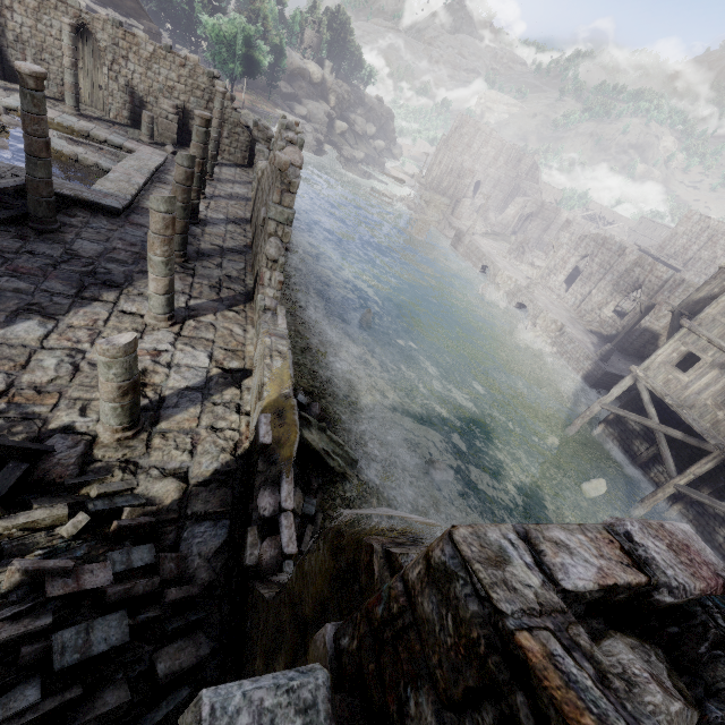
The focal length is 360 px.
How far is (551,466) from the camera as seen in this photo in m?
17.1

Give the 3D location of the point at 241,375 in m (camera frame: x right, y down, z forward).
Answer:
(-3.06, 0.33, 9.19)

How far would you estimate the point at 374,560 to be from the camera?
2.27 m

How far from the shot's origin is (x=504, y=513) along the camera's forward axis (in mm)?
13516

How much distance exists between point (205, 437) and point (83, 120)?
71.5ft

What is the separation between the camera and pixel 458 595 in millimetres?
1172

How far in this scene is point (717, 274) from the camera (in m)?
17.4

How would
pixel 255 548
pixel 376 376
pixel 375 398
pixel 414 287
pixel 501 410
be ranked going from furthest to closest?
pixel 414 287 > pixel 501 410 > pixel 376 376 > pixel 375 398 > pixel 255 548

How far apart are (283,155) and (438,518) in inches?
470

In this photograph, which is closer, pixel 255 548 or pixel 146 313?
pixel 255 548

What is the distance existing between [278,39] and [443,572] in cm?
8603

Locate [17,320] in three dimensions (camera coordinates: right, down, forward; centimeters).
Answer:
(-756, -93, 795)

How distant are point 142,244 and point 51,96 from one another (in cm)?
1733

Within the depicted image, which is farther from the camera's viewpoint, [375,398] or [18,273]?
[375,398]

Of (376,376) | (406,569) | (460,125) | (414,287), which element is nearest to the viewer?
(406,569)

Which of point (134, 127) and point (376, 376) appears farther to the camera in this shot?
point (134, 127)

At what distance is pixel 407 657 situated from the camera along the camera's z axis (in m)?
1.34

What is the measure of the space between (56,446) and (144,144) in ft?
68.6

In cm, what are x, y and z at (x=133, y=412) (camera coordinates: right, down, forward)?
(-416, 91, 657)

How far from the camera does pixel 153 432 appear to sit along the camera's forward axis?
7.13m

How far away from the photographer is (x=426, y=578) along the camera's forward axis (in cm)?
131

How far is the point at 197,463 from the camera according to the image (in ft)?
22.8

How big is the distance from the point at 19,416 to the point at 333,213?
34759 millimetres
